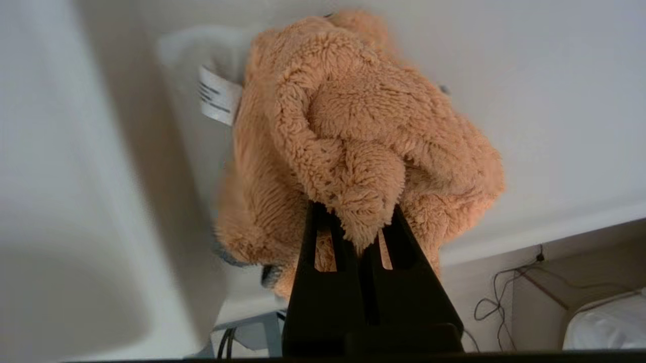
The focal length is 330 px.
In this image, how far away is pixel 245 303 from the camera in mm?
233

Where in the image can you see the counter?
[555,100]

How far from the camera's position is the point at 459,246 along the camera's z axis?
23.6 centimetres

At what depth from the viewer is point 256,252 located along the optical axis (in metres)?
0.140

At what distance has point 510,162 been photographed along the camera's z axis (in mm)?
224

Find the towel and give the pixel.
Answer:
[354, 116]
